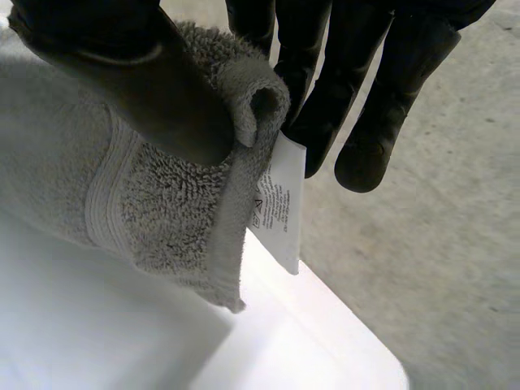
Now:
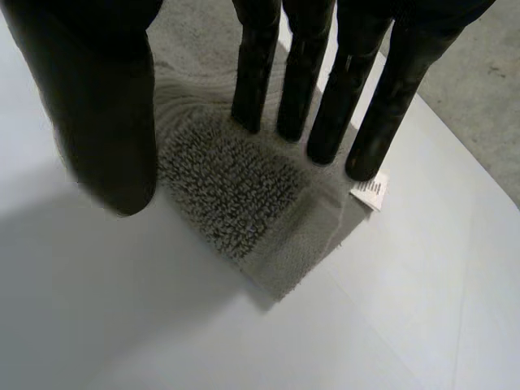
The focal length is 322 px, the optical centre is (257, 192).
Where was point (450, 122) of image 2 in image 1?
[337, 290]
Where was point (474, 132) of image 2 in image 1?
[356, 300]
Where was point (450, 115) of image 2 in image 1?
[336, 285]
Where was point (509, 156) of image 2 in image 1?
[385, 320]
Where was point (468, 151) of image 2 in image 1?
[354, 316]
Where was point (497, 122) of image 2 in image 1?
[370, 292]
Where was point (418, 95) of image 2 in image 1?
[309, 268]
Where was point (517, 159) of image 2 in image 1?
[391, 323]
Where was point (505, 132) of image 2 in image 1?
[378, 300]
